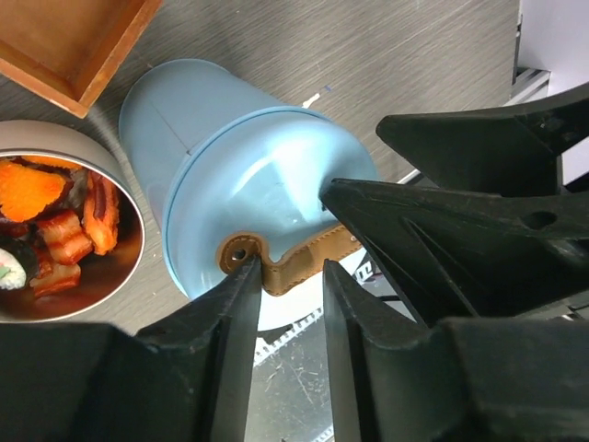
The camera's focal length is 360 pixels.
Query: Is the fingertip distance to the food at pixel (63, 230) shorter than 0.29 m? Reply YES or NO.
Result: YES
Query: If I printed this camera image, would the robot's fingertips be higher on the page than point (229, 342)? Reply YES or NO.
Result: YES
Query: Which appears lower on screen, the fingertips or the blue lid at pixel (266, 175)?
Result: The fingertips
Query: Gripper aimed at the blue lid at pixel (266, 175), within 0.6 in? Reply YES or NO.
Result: NO
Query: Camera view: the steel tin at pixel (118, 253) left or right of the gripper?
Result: Left
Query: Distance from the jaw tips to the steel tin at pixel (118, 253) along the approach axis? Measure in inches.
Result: 2.6 in
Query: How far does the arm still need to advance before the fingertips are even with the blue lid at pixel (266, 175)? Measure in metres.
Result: 0.022 m
